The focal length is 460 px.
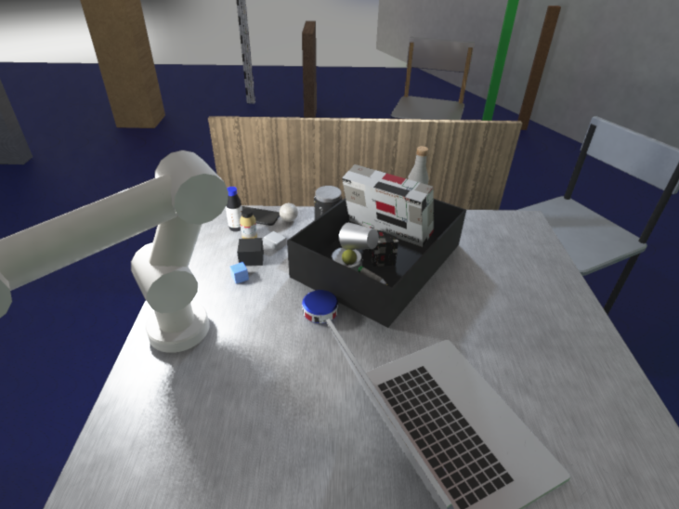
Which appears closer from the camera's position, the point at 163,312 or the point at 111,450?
the point at 111,450

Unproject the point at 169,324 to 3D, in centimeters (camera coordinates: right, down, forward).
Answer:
(-36.5, 15.0, 97.4)

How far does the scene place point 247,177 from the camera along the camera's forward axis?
1801 millimetres

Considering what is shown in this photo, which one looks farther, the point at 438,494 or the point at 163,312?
the point at 163,312

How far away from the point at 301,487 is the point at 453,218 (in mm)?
803

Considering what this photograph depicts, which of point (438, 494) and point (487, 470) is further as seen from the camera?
point (487, 470)

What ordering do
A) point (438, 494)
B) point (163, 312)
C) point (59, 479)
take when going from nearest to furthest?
1. point (438, 494)
2. point (59, 479)
3. point (163, 312)

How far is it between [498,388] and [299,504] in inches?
17.79

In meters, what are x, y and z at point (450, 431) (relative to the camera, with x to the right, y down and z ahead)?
(0.203, 0.325, 0.849)

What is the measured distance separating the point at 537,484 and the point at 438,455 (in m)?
0.163

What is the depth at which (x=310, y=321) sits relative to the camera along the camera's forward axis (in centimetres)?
107.3

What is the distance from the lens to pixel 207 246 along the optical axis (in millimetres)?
1293

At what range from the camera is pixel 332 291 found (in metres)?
1.116

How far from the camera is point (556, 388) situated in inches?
37.16

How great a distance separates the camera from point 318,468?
0.801 metres

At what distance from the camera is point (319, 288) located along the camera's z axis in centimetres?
114.4

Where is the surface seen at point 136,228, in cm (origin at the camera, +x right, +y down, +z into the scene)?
(-35.9, -4.5, 79.7)

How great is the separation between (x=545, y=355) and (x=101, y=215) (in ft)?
3.056

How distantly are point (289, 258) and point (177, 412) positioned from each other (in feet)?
1.457

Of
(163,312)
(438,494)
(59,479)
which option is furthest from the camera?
(163,312)

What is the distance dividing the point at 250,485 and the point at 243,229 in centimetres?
70.2

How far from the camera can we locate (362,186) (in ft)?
3.742

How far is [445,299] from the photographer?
3.749 feet
